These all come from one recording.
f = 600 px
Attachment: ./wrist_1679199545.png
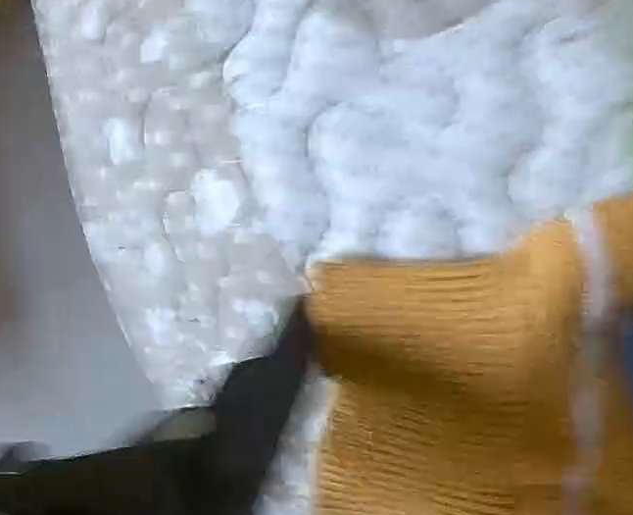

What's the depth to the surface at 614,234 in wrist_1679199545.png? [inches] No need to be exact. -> 3 in
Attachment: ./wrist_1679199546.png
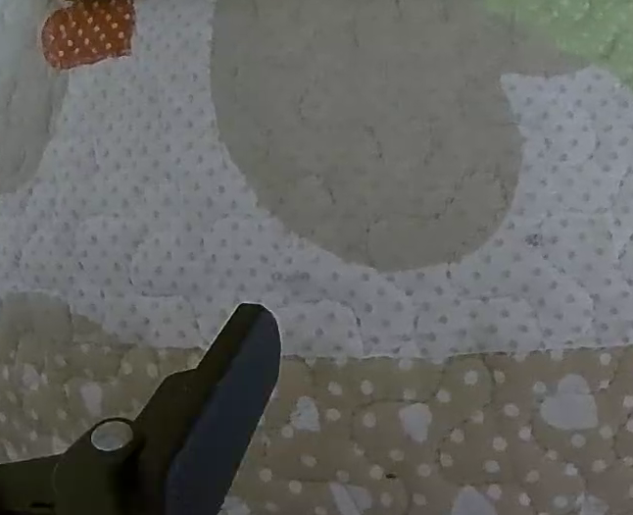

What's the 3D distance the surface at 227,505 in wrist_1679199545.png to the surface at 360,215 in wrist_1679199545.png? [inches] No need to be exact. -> 2 in
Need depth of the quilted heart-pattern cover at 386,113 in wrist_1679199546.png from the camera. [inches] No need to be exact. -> 6 in
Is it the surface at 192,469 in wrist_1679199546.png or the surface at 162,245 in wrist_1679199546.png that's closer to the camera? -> the surface at 192,469 in wrist_1679199546.png
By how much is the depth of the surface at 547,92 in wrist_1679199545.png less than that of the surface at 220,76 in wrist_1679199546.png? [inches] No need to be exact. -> 3 in
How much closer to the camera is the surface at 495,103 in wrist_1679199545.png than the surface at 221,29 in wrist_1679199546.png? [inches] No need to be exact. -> 3 in
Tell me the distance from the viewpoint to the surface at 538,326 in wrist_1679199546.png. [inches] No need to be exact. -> 6 in
